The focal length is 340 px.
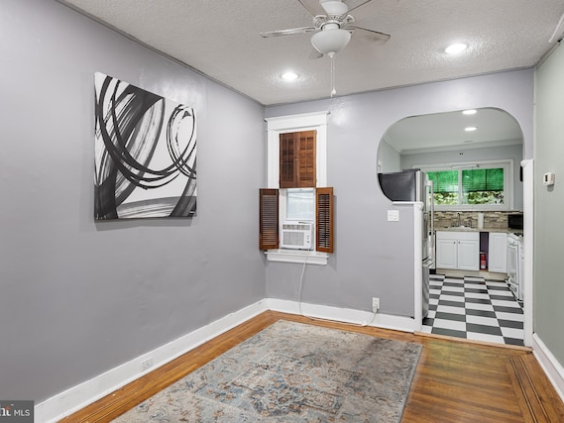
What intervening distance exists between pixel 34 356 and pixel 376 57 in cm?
313

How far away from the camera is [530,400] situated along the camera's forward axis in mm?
2187

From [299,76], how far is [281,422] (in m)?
2.80

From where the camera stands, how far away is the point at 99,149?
7.30 ft

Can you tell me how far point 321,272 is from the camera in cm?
388

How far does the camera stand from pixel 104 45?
7.52 ft

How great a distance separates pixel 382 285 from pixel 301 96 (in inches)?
88.8

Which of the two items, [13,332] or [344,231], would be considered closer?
[13,332]

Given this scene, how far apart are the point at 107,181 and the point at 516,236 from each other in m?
5.13

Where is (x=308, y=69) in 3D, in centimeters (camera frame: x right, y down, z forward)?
(24, -127, 303)

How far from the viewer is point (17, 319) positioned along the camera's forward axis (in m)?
1.82

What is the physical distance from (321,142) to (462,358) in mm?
2504

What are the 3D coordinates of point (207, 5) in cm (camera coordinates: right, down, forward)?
(-46, -127, 207)

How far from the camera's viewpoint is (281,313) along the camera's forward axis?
13.2 ft

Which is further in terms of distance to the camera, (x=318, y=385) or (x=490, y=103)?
(x=490, y=103)

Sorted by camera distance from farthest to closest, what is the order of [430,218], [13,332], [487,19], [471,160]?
1. [471,160]
2. [430,218]
3. [487,19]
4. [13,332]

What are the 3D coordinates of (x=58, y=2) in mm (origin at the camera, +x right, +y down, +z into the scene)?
(-1335, -1252, 2019)

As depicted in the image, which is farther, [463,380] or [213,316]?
[213,316]

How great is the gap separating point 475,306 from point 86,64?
4.75 meters

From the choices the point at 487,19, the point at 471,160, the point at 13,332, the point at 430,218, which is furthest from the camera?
the point at 471,160

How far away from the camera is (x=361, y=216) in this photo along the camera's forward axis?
3671 mm

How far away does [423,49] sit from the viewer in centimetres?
262

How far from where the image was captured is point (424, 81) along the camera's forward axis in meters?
3.33
